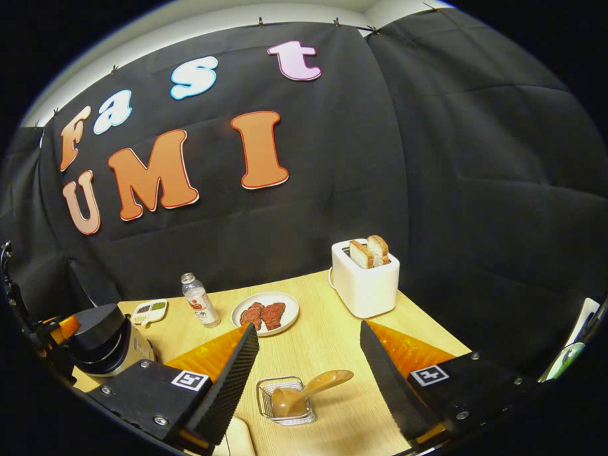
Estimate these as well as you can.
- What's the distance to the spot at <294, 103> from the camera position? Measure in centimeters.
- 63.5cm.
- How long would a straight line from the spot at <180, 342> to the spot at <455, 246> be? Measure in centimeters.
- 95.3cm.
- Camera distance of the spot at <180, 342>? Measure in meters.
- 0.456m.
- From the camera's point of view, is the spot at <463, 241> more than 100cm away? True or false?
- False.
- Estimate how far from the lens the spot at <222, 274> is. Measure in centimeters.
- 76.5cm.
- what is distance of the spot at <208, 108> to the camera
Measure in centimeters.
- 57.6cm.
